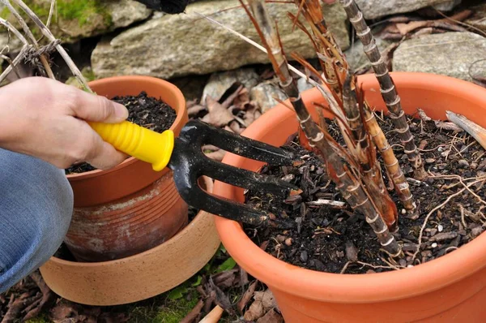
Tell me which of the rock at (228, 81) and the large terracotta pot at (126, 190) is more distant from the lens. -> the rock
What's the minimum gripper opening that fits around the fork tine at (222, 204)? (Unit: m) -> 0.016 meters
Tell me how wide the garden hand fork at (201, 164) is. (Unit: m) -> 0.078 meters
